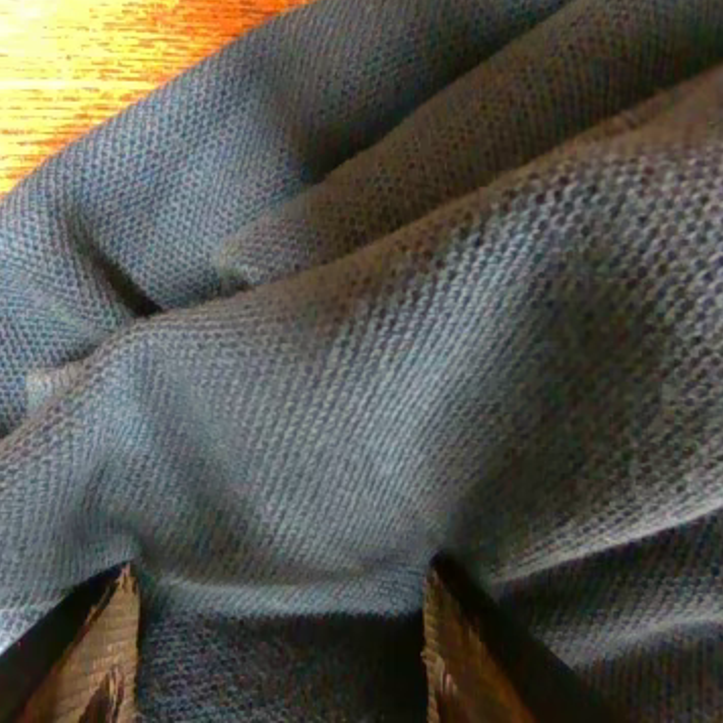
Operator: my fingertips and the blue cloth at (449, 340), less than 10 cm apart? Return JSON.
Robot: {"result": true}
